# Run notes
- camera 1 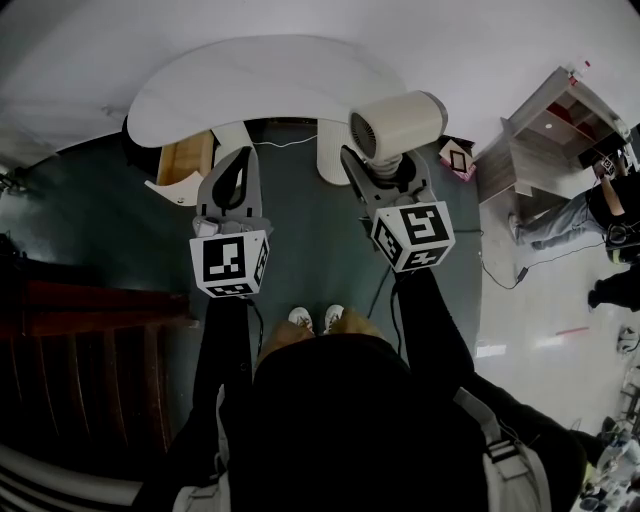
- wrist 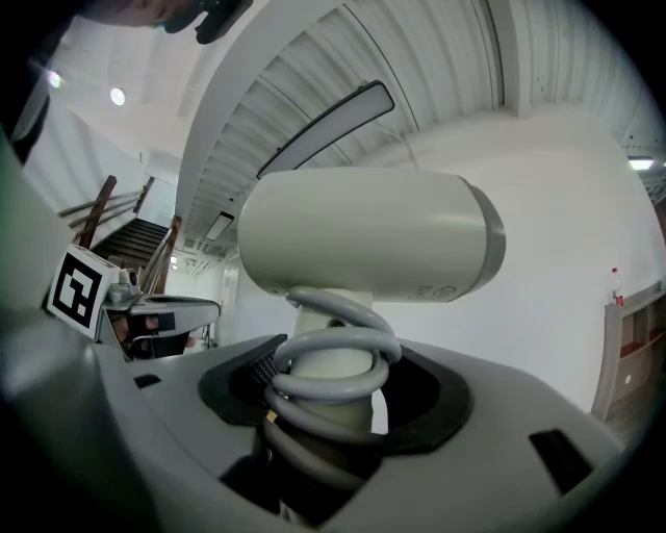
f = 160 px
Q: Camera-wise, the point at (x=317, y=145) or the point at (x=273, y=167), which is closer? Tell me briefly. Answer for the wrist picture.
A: The point at (x=317, y=145) is nearer.
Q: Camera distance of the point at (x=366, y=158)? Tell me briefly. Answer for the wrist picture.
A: It's about 1.259 meters away.
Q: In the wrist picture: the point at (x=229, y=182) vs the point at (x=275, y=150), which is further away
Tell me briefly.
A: It would be the point at (x=229, y=182).
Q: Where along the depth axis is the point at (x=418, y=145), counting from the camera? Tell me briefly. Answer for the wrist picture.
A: About 0.940 meters from the camera.
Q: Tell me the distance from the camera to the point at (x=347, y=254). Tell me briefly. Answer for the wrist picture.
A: Depth: 0.063 meters.
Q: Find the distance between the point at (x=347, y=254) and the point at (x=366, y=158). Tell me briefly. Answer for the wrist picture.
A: It's about 1.558 meters.
